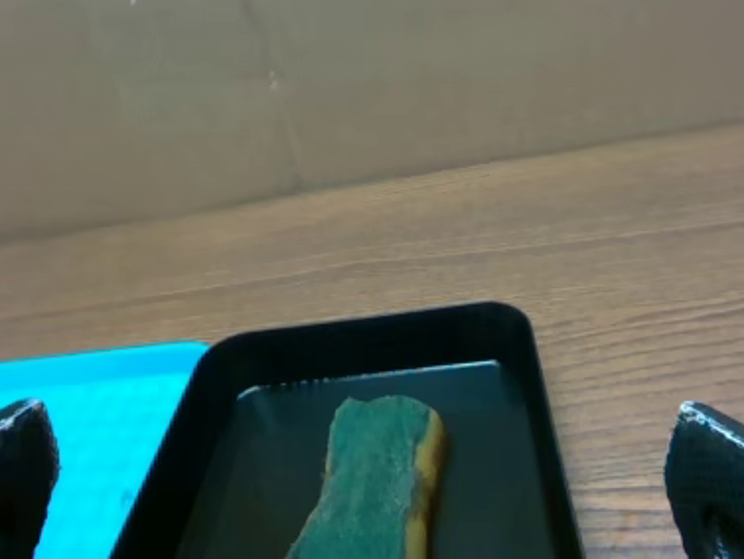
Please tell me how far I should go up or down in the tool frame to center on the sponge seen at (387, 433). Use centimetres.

It's 15.1 cm down.

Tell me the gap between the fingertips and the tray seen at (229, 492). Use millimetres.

About 263 mm from the tray seen at (229, 492).

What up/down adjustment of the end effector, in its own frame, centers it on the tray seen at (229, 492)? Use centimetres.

It's 19.7 cm down in the gripper's frame.

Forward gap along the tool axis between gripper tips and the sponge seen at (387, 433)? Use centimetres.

That'd be 15.5 cm.

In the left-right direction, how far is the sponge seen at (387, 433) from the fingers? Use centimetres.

Looks like 1.3 cm right.

